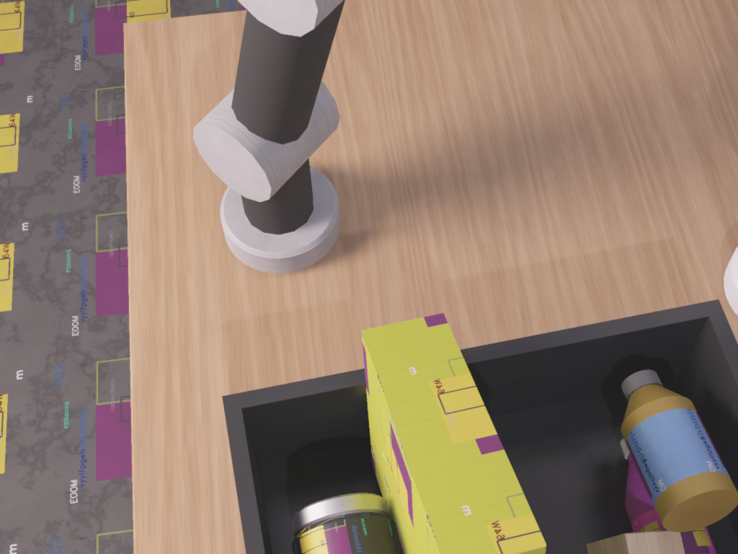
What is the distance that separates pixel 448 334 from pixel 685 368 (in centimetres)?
25.7

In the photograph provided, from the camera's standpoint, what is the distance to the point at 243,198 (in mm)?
1005

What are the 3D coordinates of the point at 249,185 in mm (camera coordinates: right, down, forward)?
(-101, -77, 931)

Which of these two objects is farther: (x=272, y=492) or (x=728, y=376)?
(x=272, y=492)

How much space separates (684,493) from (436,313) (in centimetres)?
30.4

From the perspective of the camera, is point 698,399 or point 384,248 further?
point 384,248

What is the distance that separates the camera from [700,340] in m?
0.903

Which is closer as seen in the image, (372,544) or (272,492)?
(372,544)

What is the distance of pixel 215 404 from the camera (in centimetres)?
97.5

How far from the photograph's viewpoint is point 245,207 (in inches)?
40.03

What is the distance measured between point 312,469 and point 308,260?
201mm

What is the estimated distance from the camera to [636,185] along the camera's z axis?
108.6 cm

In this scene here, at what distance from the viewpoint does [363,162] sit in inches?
43.55

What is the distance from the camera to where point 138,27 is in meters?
1.204

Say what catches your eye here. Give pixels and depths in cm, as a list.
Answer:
- bottle [674, 456]: 80.8 cm

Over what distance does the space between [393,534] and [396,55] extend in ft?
1.825

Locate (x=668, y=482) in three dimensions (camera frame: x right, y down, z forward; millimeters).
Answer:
(217, 149, 802)

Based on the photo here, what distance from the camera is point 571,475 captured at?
93.3cm
